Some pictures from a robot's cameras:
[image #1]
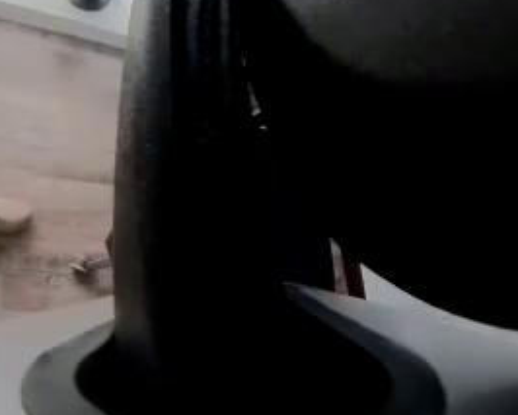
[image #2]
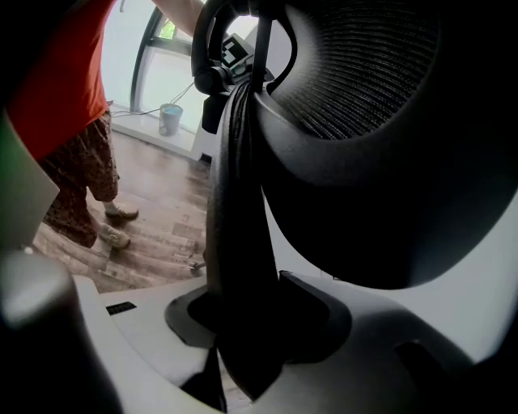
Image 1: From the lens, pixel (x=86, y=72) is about 37 inches away.
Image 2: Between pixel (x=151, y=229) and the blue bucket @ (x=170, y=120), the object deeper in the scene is the blue bucket @ (x=170, y=120).
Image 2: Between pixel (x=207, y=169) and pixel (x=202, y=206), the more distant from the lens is pixel (x=207, y=169).
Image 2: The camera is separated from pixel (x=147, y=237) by 25 inches.
